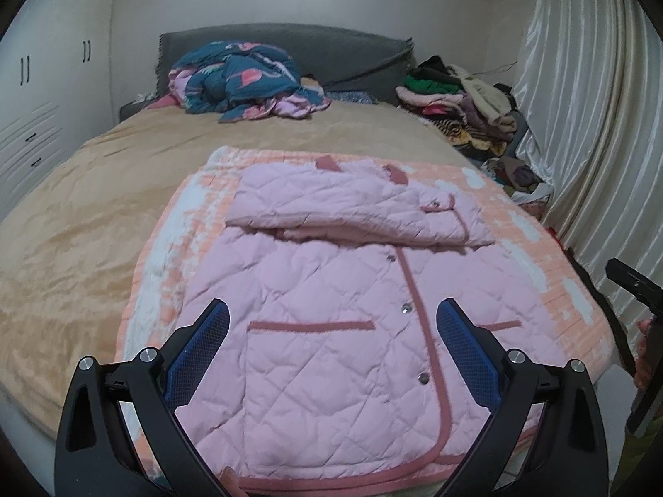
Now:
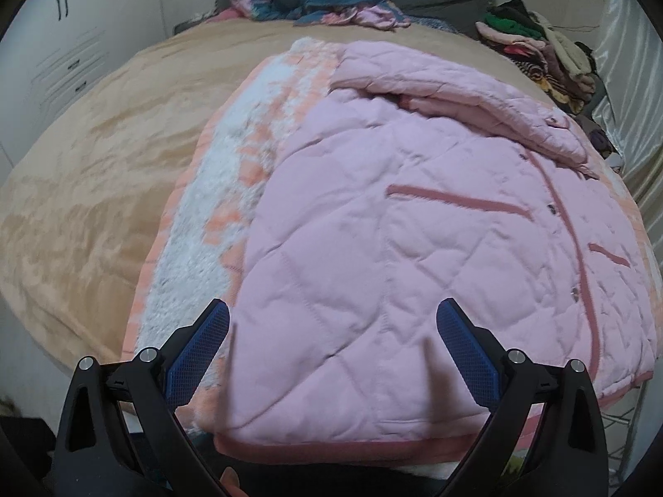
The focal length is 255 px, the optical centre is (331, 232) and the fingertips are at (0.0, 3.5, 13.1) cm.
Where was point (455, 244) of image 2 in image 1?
[289, 363]
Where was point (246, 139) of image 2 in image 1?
[163, 284]
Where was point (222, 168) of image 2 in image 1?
[150, 305]
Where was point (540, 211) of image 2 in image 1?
[385, 316]
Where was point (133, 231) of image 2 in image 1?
[99, 348]
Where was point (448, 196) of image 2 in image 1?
[292, 325]
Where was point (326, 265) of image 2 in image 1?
[207, 380]
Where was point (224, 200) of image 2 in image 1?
[153, 332]
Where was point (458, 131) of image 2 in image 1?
[322, 254]
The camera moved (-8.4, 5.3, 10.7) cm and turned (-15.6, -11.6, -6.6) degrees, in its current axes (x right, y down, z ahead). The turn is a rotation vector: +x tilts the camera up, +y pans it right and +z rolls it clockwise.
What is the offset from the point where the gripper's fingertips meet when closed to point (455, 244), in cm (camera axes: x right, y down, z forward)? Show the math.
Same point in image 1: (289, 363)
Lens distortion: too large to triangulate
Depth by eye ≈ 15.6 cm
Right of the camera ≈ 8.2 cm
Down from the camera ≈ 0.8 cm
Offset = (right, down, depth) - fingertips = (8.2, 0.8, 15.6) - (0.0, 3.5, 13.1) = (8.2, -2.7, 2.5) cm
Between the fingers? no
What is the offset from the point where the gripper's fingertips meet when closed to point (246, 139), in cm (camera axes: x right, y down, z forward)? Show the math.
Same point in image 1: (163, 284)
Lens distortion: too large to triangulate
Depth by eye ≈ 23.9 cm
Right of the camera ≈ -8.8 cm
Down from the camera ≈ -9.6 cm
Offset = (right, down, depth) - fingertips = (-8.8, -9.6, 23.9) - (0.0, 3.5, 13.1) = (-8.8, -13.1, 10.8) cm
Between the fingers? no
